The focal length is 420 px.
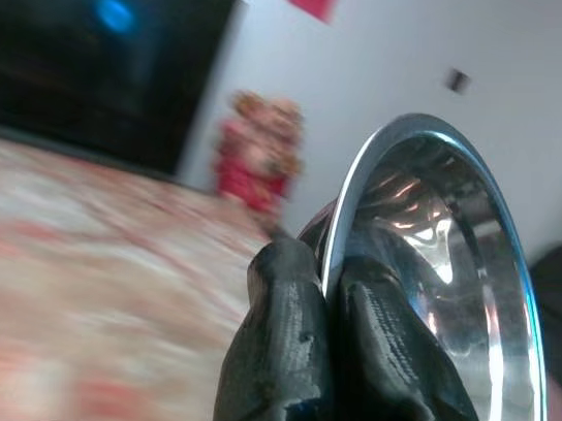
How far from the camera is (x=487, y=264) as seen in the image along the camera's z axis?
18.7 centimetres

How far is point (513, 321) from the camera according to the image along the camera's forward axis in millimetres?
182

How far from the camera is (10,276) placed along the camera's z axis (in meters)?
0.407

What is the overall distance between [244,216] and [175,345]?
0.537 metres

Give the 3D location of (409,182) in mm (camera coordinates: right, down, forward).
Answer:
(51, -11, 165)

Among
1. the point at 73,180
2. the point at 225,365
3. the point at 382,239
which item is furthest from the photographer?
the point at 73,180

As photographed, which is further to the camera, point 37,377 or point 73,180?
point 73,180

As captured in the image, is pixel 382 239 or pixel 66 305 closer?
pixel 382 239

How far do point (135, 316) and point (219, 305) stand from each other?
0.112m

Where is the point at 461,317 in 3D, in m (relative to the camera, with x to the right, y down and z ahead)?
(0.082, 0.049, 0.186)

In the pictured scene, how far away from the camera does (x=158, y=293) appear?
0.483m

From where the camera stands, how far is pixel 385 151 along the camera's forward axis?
0.113 meters

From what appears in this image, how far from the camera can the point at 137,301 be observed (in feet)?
1.480

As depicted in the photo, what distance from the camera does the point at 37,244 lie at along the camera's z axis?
1.583ft

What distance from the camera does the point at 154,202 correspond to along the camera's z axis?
0.802 meters

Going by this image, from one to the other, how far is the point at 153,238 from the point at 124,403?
0.331 m

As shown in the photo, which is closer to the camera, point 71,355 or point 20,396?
point 20,396

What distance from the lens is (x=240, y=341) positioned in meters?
0.067

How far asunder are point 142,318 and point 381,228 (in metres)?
0.332

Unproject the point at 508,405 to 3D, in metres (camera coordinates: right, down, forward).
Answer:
(0.097, 0.083, 0.171)

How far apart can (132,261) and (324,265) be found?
0.490m

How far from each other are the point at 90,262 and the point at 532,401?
18.11 inches

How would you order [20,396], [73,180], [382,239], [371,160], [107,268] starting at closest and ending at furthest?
[371,160]
[382,239]
[20,396]
[107,268]
[73,180]
